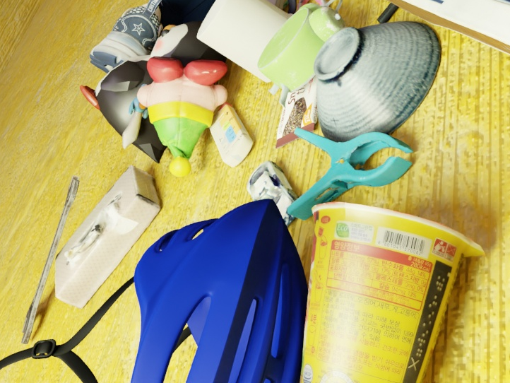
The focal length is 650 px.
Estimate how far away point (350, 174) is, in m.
0.528
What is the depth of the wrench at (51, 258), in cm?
89.5
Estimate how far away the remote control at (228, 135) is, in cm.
76.0
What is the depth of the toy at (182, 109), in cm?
77.4
